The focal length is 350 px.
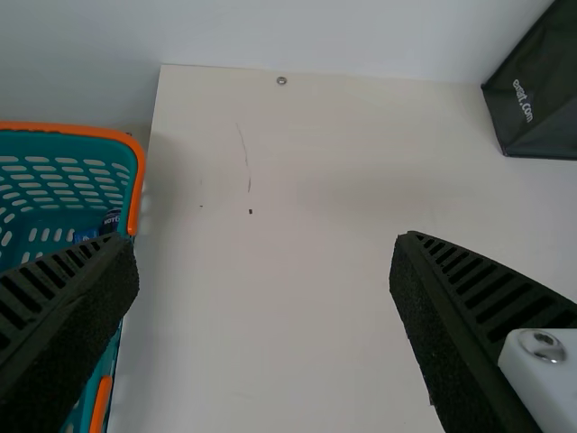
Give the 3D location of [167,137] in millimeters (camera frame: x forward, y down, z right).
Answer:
(448, -94, -155)

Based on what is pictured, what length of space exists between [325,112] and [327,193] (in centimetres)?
12.7

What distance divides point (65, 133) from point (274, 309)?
30.2 centimetres

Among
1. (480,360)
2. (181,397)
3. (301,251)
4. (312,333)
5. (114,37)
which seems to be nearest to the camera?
(480,360)

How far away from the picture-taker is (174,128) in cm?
45.4

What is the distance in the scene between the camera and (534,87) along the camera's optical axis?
429 mm

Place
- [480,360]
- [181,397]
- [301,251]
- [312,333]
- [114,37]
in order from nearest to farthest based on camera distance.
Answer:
[480,360], [181,397], [312,333], [301,251], [114,37]

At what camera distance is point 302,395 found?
0.34 meters

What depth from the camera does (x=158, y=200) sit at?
0.41 metres

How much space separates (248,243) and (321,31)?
289 mm

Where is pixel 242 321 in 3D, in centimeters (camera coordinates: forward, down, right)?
(36.7, 11.6, -4.9)

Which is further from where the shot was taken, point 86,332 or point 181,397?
point 181,397

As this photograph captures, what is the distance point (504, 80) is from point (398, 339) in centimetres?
38.4

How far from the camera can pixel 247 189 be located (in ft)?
1.41

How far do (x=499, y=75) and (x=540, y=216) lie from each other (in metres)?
0.21

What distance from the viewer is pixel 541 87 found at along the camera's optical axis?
0.42 meters

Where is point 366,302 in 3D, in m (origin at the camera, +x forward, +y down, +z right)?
(0.389, 0.102, 0.086)

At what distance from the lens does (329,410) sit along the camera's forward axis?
342 mm

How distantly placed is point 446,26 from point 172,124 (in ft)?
1.24

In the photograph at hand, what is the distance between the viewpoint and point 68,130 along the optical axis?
39.0 centimetres

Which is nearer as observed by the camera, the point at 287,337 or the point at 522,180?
the point at 287,337

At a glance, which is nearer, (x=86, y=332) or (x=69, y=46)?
(x=86, y=332)

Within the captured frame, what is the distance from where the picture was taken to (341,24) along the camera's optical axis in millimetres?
446
